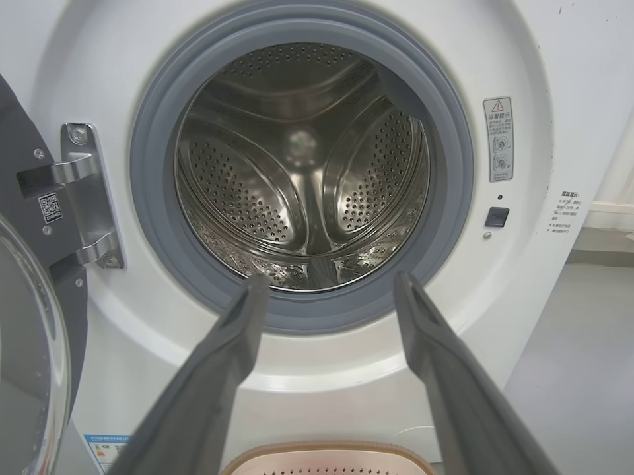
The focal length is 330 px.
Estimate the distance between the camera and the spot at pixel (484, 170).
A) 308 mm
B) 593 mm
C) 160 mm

A

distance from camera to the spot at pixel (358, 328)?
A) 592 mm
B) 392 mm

B

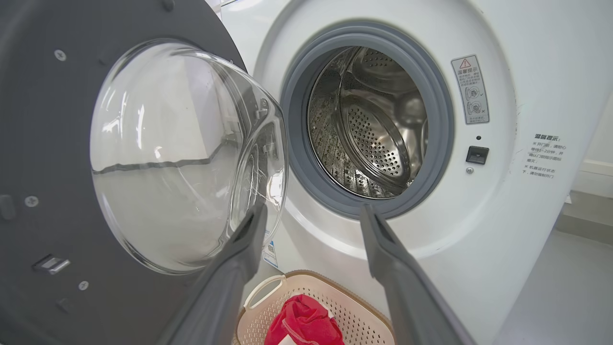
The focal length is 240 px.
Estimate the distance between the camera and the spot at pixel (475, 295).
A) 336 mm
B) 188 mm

A

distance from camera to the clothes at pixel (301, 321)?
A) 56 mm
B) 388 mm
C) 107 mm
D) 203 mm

B

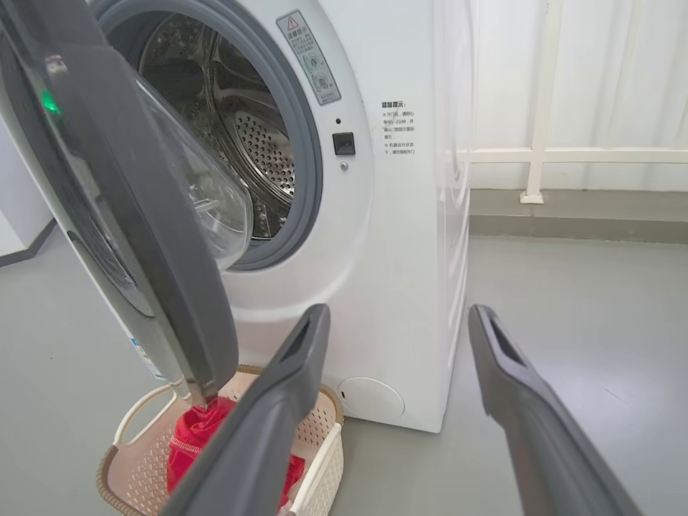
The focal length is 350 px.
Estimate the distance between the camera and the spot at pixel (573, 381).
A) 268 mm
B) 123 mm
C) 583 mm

C

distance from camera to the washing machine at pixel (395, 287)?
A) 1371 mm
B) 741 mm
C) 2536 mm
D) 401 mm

D

